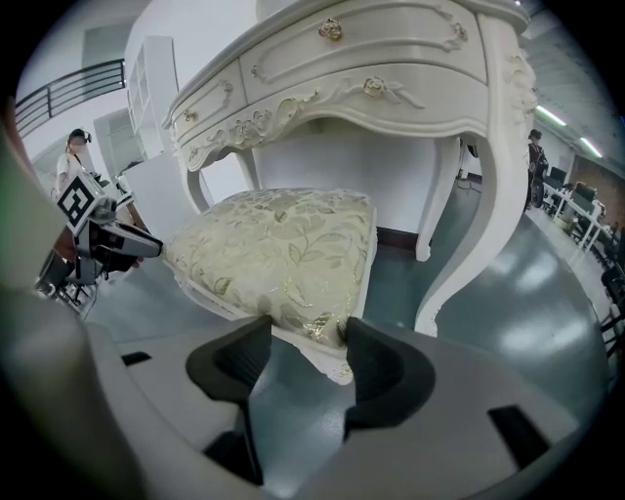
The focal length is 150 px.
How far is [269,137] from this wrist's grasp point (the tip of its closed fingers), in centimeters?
30.9

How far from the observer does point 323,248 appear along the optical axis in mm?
115

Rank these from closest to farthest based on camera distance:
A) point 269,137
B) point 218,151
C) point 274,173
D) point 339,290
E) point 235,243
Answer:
point 339,290 < point 235,243 < point 269,137 < point 218,151 < point 274,173

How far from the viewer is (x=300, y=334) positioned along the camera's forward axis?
8.6cm

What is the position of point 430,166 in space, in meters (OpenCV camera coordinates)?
(0.446, -0.302, 0.414)

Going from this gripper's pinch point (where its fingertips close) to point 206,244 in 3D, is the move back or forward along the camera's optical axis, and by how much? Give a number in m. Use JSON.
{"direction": "forward", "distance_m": 0.026}

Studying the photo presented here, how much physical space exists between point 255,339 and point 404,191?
67.7 cm

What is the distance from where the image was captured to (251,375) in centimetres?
6.5

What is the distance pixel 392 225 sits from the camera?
0.633 m

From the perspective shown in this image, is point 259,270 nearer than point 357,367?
No

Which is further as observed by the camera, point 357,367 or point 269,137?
point 269,137

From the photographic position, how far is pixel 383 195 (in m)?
0.579

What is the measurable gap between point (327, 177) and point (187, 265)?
0.667m

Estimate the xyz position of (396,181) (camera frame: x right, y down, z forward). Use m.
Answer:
(0.352, -0.270, 0.514)

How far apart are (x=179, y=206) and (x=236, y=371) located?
137.4 cm

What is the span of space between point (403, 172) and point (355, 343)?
2.086 ft

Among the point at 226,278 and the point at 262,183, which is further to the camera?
the point at 262,183

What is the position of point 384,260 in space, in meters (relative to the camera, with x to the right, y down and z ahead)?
(0.337, 0.056, 0.623)

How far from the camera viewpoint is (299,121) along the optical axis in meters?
0.205

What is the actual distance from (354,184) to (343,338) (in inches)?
25.87

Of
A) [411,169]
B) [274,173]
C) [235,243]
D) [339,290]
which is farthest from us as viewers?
[274,173]

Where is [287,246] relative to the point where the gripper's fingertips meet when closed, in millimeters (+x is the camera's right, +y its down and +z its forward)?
(-11, -54, 11)

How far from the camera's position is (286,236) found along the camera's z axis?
0.405 ft

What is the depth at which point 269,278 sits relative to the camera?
102mm

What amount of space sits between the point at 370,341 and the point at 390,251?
2.244 feet

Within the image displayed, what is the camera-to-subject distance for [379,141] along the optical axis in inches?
17.84

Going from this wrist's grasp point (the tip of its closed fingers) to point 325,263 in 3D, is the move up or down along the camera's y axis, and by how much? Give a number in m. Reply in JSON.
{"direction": "up", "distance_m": 0.042}
